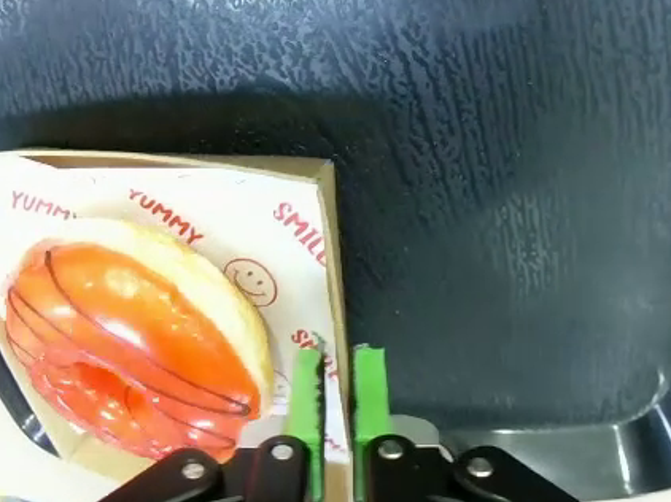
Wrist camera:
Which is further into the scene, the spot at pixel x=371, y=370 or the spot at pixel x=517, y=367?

the spot at pixel x=517, y=367

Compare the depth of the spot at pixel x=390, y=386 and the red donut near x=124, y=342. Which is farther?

the spot at pixel x=390, y=386

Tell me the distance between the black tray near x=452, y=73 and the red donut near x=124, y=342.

10.8cm

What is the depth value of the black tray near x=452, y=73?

13.8cm

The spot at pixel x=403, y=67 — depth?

13.9cm

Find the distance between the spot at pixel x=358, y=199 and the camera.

16.2cm

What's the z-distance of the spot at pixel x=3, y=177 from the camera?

14.1cm

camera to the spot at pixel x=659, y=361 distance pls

17.9cm

